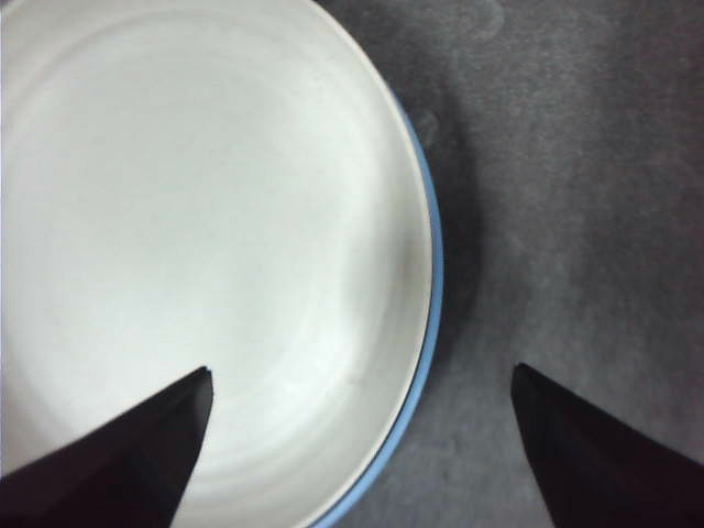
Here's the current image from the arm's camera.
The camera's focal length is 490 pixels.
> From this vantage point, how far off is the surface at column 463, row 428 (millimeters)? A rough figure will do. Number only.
163
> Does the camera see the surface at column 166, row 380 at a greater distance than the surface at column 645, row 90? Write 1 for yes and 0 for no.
1
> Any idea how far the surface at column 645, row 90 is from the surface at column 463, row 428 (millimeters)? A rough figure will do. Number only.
123
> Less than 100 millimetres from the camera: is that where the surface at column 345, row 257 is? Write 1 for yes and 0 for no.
0
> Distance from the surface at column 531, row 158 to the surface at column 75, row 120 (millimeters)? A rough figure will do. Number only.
183
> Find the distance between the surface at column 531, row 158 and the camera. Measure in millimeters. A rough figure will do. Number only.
166
